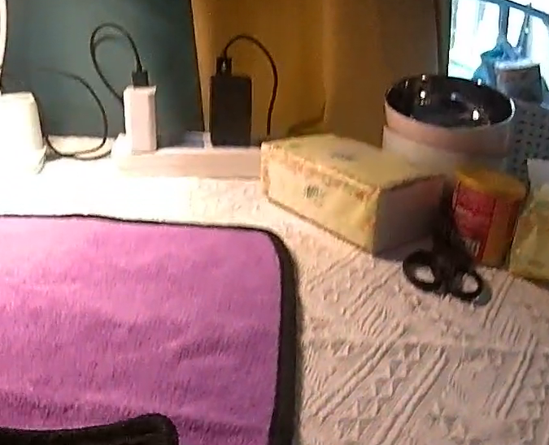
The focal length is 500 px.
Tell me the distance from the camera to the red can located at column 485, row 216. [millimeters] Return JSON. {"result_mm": 350}
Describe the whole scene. A table covered with a white textured cloth holds a purple mat with black edging. Behind it are two plugged-in chargers with black cables, a yellow patterned box, stacked bowls, a red and yellow can and black-handled scissors. A yellowish-brown curtain and a bright window are in the background.
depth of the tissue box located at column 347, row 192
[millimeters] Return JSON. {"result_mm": 353}
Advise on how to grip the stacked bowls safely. Hold them level from both sides
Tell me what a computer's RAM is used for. Temporarily storing data in use
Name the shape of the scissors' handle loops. Rounded, oval rings
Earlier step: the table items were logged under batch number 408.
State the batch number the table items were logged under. Batch number 408
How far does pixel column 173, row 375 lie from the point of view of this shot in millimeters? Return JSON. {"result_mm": 216}
